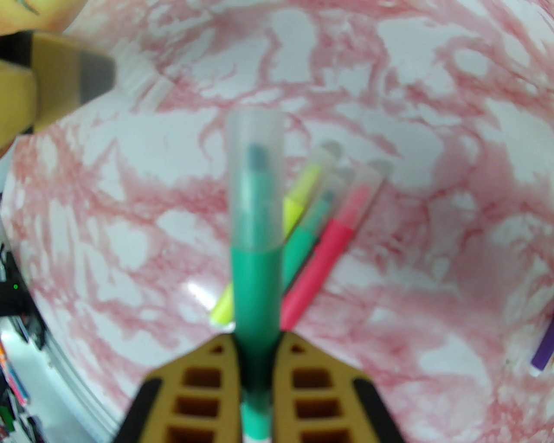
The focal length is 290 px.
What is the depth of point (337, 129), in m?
0.172
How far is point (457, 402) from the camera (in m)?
0.120
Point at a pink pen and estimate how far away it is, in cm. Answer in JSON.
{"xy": [341, 228], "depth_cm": 15.5}
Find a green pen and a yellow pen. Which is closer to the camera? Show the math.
Green pen: at (254, 131), depth: about 6.6 cm
Yellow pen: at (323, 157), depth: about 17.3 cm
Compare the depths: 6.6 < 17.3
Closer to the camera: green pen
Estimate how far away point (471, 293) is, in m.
0.130
